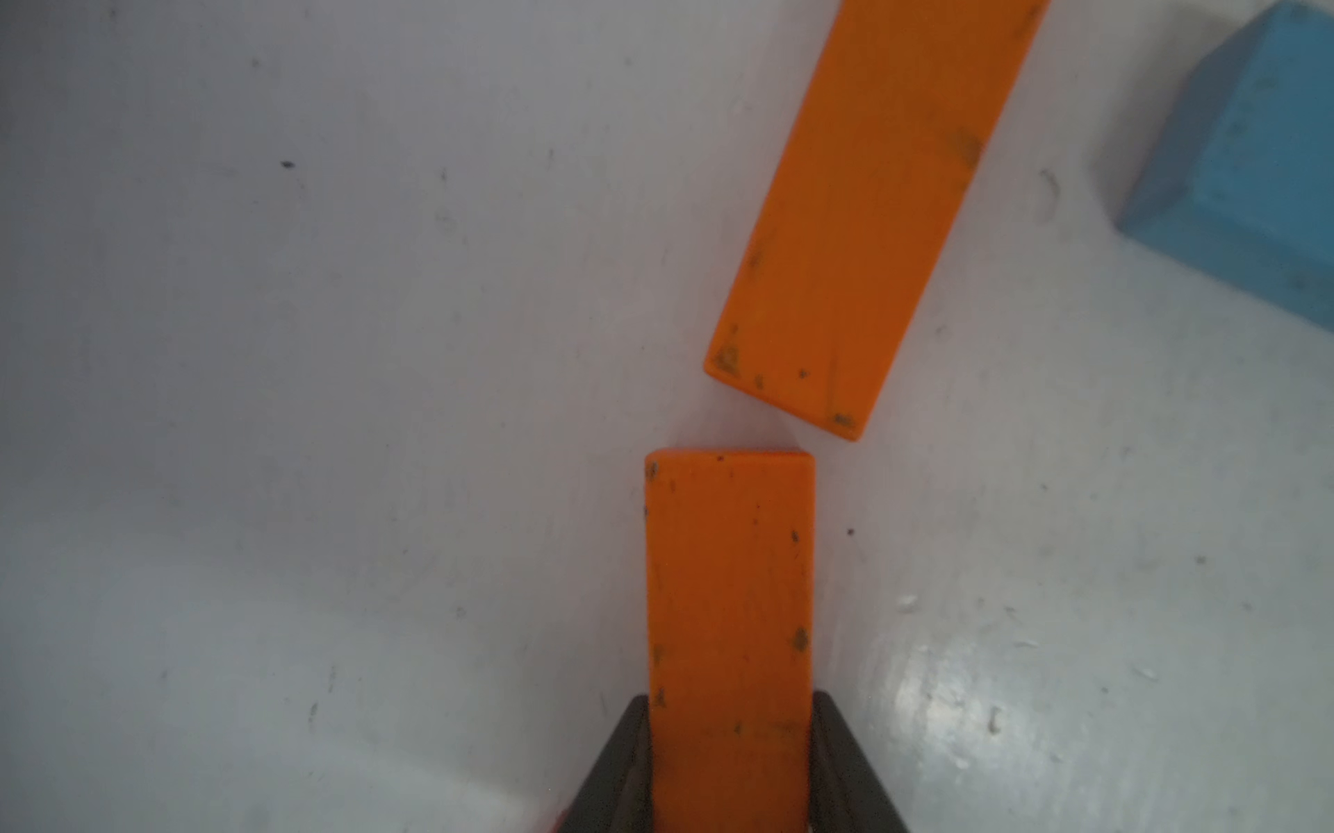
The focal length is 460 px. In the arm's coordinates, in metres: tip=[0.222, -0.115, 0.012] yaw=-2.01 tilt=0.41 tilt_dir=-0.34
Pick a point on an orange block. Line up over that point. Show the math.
Orange block: at (728, 577)
Spot straight below the gripper: (708, 709)
Gap right in the picture ~ 0.004 m
Gap up in the picture ~ 0.031 m
Picture right, in the arm's axes = (cos(yaw), sin(yaw)) = (cos(-2.01), sin(-2.01)) = (-0.425, -0.905)
Picture up, in the arm's axes = (-sin(yaw), cos(yaw)) = (0.905, -0.425)
Move = gap right * picture right + gap up * picture up = 0.004 * (-0.425, -0.905) + 0.031 * (0.905, -0.425) = (0.026, -0.017) m
New position = tip + move = (0.222, -0.115) + (0.026, -0.017) = (0.248, -0.132) m
Distance to move = sqrt(0.026**2 + (-0.017)**2) = 0.031 m
Lined up already (within 0.02 m)? 0.031 >= 0.02, so no
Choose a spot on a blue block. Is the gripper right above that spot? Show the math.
Blue block: at (1242, 165)
Spot straight below the gripper: (708, 709)
Gap right in the picture ~ 0.078 m
Gap up in the picture ~ 0.090 m
Picture right, in the arm's axes = (cos(yaw), sin(yaw)) = (cos(-2.01), sin(-2.01)) = (-0.425, -0.905)
Picture up, in the arm's axes = (-sin(yaw), cos(yaw)) = (0.905, -0.425)
Move = gap right * picture right + gap up * picture up = 0.078 * (-0.425, -0.905) + 0.090 * (0.905, -0.425) = (0.048, -0.109) m
New position = tip + move = (0.222, -0.115) + (0.048, -0.109) = (0.270, -0.224) m
Distance to move = sqrt(0.048**2 + (-0.109)**2) = 0.119 m
Lined up (within 0.02 m)? 0.119 >= 0.02, so no
